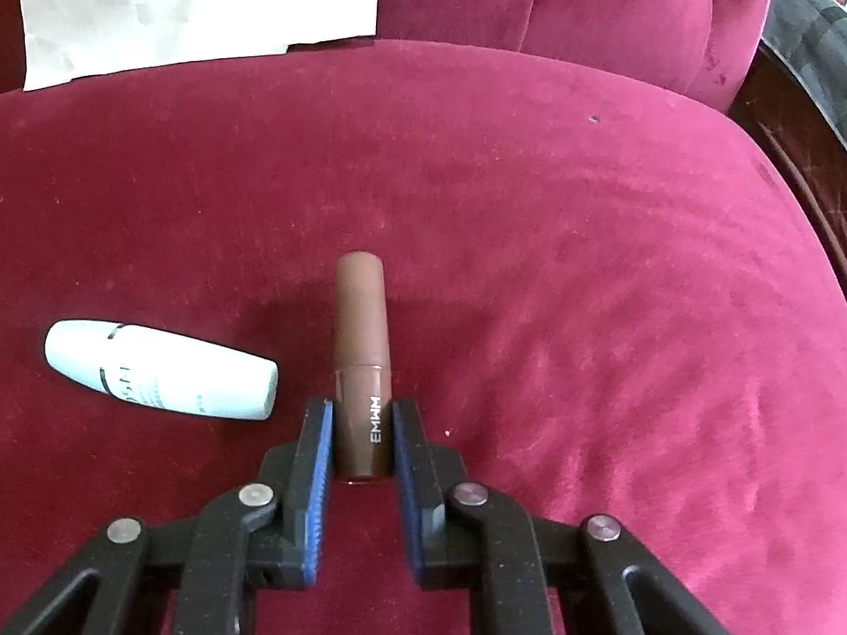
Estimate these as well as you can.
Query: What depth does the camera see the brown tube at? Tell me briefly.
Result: Somewhere near 0.112 m.
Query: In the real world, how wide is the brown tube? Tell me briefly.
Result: Best guess: 0.016 m.
